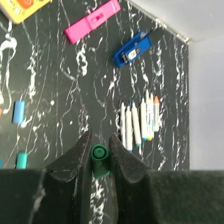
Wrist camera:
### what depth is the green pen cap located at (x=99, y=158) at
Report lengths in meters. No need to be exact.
0.12 m

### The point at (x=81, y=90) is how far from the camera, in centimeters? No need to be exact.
34 cm

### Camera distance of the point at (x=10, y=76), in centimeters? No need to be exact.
25 cm

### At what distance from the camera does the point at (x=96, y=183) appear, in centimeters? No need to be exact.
36 cm

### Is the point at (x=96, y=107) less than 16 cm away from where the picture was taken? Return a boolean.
false

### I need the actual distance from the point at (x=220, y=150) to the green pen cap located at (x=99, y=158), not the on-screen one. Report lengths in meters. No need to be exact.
0.72 m

